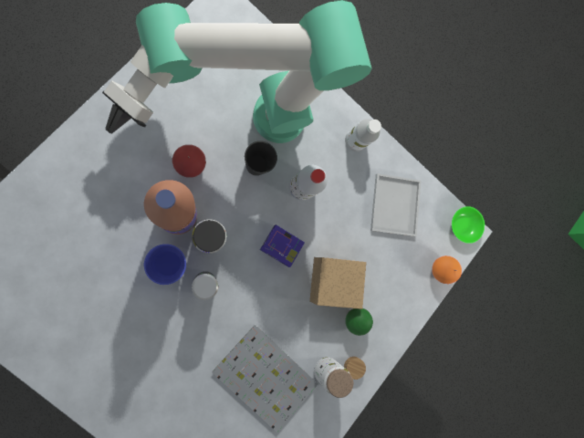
Find the depth of the cup at (164, 264). (in millimetres) Answer in JSON.
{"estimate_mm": 958}

For my depth test, please say which of the bottle at (307, 182) and the bowl at (468, 224) is the farther object. Answer in JSON.
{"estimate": "bowl"}

What is the distance between the camera and point (196, 279)? (in millimetres) Answer in JSON.
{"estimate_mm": 844}

Need depth of point (218, 369) from the camera. (in millimetres) Answer in JSON.
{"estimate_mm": 957}

Camera distance of point (510, 318)? (in millimetres) Answer in JSON.
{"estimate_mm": 2032}

How far is point (360, 147) from me, looking through this camera? (in millimetres) Answer in JSON.
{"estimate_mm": 1039}

